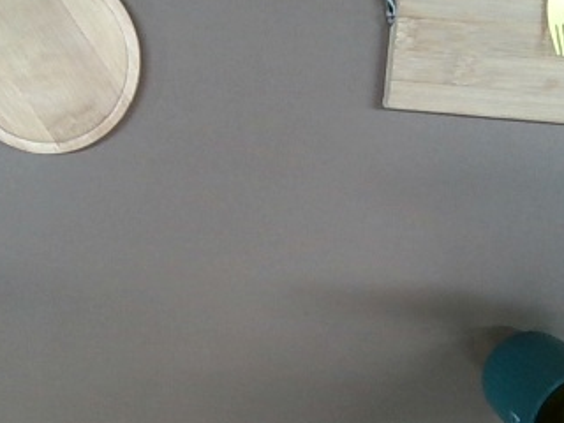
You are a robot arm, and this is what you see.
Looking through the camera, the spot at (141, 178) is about 0.521 meters away.
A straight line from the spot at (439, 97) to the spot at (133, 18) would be 0.232 meters long.
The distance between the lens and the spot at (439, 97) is 0.511 meters.
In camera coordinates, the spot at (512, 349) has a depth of 0.531 meters.
